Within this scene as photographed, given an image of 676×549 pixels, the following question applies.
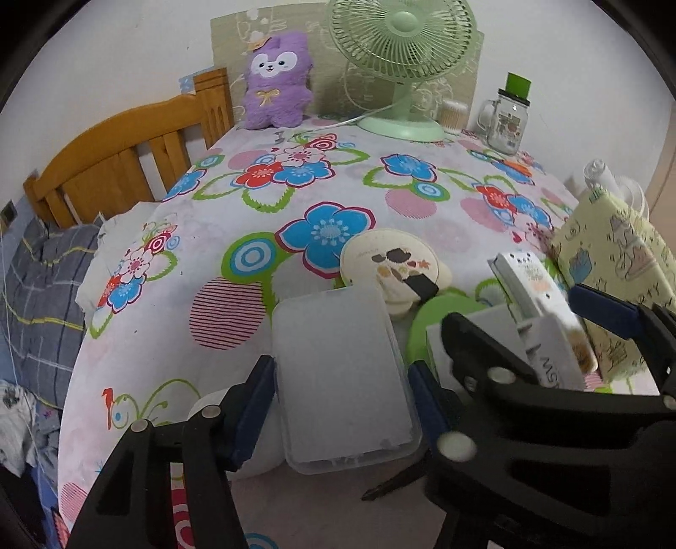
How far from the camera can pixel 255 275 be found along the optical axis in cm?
18.3

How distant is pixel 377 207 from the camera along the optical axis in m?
0.24

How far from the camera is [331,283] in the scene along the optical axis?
0.589 feet

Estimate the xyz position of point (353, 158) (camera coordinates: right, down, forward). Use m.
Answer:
(0.017, -0.183, 0.313)

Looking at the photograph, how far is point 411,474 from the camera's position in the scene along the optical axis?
0.11 meters

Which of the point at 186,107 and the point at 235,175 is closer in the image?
the point at 235,175

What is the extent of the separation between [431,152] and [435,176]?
9.6 cm

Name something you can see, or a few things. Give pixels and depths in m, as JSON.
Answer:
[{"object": "frosted plastic box", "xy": [342, 376], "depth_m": 0.104}, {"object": "flowered tablecloth", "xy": [296, 178], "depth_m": 0.275}, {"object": "round compact", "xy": [393, 266], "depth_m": 0.180}]

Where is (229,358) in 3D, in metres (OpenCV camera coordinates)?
(-0.067, 0.038, 0.144)

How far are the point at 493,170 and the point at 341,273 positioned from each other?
0.35m

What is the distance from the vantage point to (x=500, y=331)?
0.11 m

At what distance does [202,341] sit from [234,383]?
0.125 feet

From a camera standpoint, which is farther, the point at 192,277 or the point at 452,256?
the point at 452,256

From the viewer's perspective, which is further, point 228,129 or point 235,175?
point 228,129

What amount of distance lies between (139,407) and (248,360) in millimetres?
85

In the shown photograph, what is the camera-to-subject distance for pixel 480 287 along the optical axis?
0.594ft

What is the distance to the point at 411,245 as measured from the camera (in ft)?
0.64

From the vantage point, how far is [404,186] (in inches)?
10.57
